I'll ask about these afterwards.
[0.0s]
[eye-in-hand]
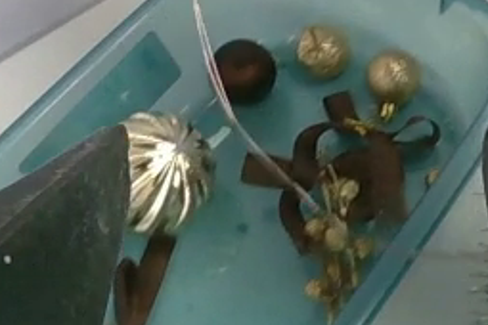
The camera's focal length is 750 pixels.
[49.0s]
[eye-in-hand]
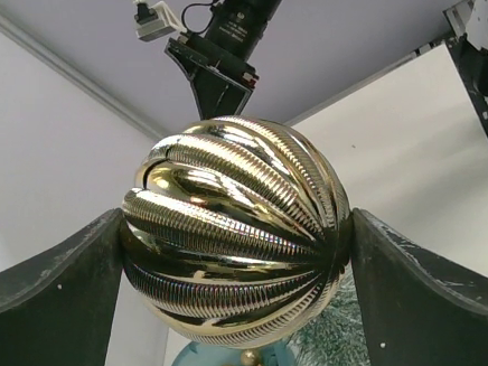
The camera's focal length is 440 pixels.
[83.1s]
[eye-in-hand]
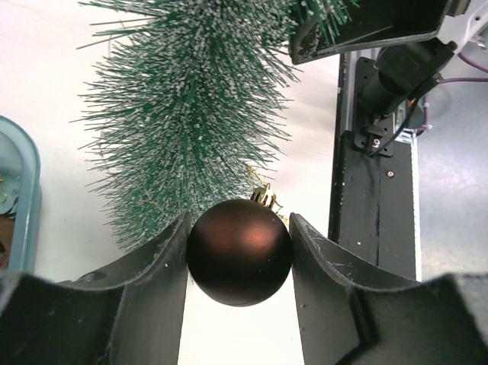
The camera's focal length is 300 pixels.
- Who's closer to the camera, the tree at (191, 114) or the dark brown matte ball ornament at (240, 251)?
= dark brown matte ball ornament
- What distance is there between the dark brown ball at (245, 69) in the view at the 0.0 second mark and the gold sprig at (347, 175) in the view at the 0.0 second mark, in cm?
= 10.5
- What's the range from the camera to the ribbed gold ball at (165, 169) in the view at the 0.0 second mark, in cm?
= 44.1
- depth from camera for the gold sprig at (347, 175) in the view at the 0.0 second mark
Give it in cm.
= 46.7
